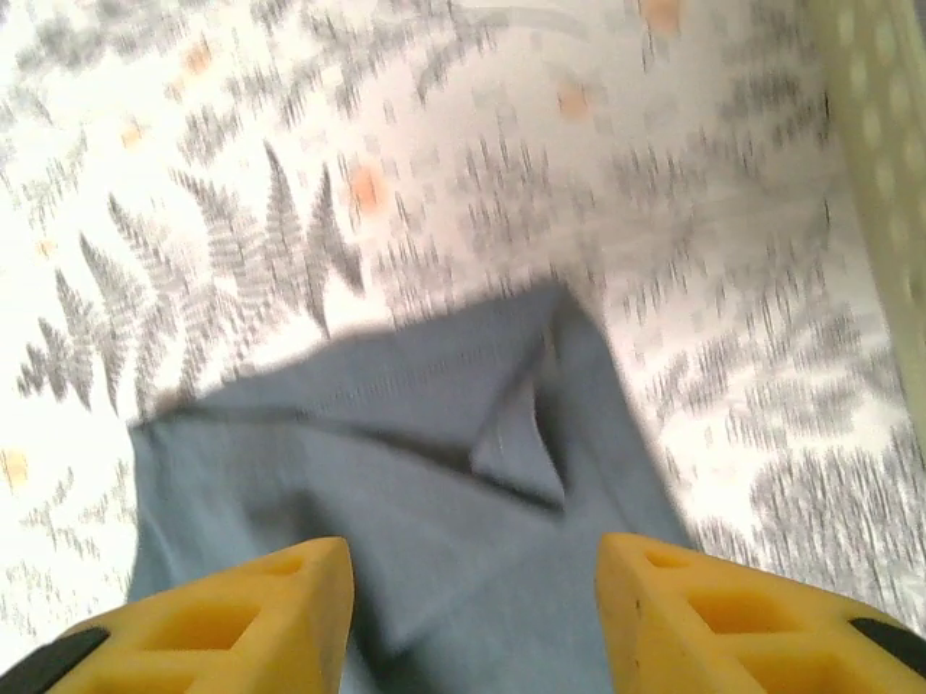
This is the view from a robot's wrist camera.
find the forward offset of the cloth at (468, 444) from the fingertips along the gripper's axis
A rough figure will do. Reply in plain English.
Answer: The forward offset of the cloth at (468, 444) from the gripper's fingertips along the gripper's axis is 8cm.
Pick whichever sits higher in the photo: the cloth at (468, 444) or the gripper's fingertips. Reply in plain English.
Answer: In the photo, the cloth at (468, 444) appears higher than the gripper's fingertips.
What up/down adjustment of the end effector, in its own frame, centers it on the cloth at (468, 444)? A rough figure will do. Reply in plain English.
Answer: The up/down move of the end effector in its own frame that lines it up with the cloth at (468, 444) is 4cm down.
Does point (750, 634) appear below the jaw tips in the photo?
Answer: Yes.
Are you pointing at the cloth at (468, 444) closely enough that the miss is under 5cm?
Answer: Yes
